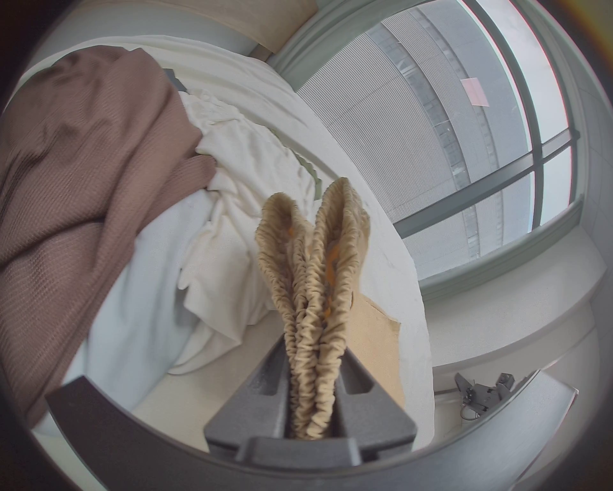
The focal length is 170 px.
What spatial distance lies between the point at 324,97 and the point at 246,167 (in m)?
1.07

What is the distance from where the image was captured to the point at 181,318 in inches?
3.61

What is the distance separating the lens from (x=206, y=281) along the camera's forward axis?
0.339 feet

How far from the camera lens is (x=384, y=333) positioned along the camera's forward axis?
29.9 cm

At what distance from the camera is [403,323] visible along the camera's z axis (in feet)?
1.59

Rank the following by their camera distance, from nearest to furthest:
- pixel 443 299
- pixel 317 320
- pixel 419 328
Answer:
1. pixel 317 320
2. pixel 419 328
3. pixel 443 299

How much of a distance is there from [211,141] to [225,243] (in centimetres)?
10.1

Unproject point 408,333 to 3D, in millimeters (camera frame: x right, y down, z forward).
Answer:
(371, 318, 498)

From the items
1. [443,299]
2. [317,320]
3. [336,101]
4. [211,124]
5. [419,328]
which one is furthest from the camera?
[443,299]

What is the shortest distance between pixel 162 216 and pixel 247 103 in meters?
0.34

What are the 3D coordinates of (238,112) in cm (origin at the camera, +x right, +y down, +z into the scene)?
(-10.0, -19.7, 19.3)

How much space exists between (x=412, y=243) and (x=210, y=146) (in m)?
1.65

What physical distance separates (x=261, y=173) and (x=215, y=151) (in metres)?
0.05

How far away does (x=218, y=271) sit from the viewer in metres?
0.11

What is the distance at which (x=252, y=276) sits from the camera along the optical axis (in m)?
0.14

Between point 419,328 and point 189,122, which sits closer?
point 189,122

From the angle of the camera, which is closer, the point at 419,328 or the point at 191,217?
the point at 191,217

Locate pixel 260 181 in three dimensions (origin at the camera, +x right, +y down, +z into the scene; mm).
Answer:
(-44, -64, 153)

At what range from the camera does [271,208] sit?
91 mm

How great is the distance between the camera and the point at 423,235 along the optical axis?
4.218 feet

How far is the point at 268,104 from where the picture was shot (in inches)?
14.48

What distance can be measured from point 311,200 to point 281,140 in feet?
0.64
